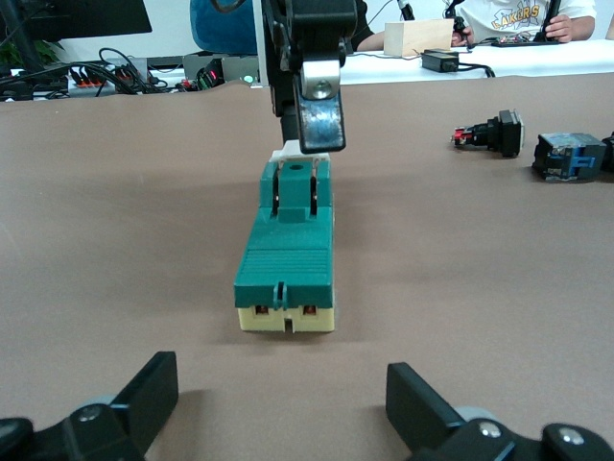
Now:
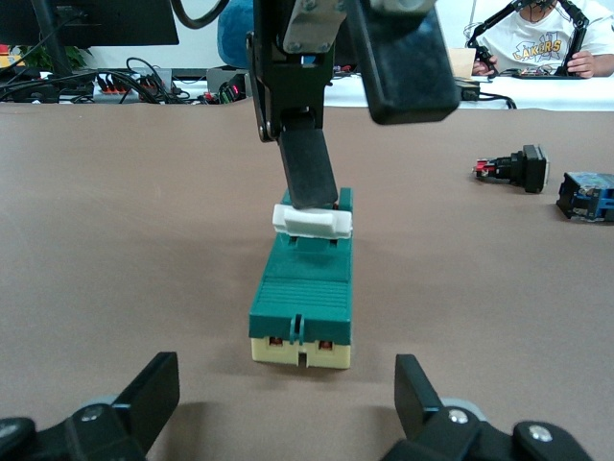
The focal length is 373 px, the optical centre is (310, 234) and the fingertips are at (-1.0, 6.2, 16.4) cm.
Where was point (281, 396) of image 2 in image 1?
[270, 360]
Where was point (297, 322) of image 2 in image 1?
[280, 289]
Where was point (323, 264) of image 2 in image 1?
[304, 234]
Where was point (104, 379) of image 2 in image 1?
[99, 357]
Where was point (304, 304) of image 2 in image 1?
[286, 272]
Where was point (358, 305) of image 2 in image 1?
[339, 270]
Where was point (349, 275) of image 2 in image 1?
[329, 242]
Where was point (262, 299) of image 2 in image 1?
[245, 270]
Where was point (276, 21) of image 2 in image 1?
out of view
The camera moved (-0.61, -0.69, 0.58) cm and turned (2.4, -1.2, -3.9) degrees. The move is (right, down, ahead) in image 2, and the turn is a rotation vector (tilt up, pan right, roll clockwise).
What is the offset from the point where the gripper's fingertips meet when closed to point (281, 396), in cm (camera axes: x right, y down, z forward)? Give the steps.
In image 1: (270, 360)
Lens distortion: small
Without the rotation = (270, 360) rotated by (-2.4, 1.2, 3.9) degrees = (268, 375)
Shift in y = 375 - 396 = -21 px
Pixels from centre = 375 - 234 = 141 px
Depth = (focal length * move down - pixels from centre * move ahead) / shift = (373 * (-0.69) - 141 * 0.58) / (-21) = (-257.37 - 81.78) / (-21) = -339.15 / (-21) = 16.1 cm
Right of the camera = (x - centre x) * depth / focal length = (281 - 310) * 16.1 / 373 = -1.3 cm
Down from the camera = (y - centre y) * depth / focal length = (396 - 234) * 16.1 / 373 = 7.0 cm
From the fingertips = (right, down, depth) - fingertips = (-1.3, 7.0, 16.1) - (-1.0, 6.2, 16.4) = (-0.3, 0.8, -0.3) cm
Would closing now pinch that exact spot? yes
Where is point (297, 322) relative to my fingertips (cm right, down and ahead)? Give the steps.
In image 1: (280, 289)
Lens distortion: small
Without the rotation = (280, 289) rotated by (-2.4, 1.2, 3.9) degrees = (283, 303)
Shift in y = 303 - 322 = -19 px
Pixels from centre = 303 - 234 = 69 px
Depth = (focal length * move down - pixels from centre * move ahead) / shift = (373 * (-0.69) - 69 * 0.58) / (-19) = (-257.37 - 40.02) / (-19) = -297.39 / (-19) = 15.7 cm
Right of the camera = (x - centre x) * depth / focal length = (297 - 310) * 15.7 / 373 = -0.5 cm
Down from the camera = (y - centre y) * depth / focal length = (322 - 234) * 15.7 / 373 = 3.7 cm
From the fingertips = (right, down, depth) - fingertips = (-0.5, 3.7, 15.7) - (-1.0, 6.2, 16.4) = (0.5, -2.5, -0.7) cm
Would closing now pinch that exact spot? no
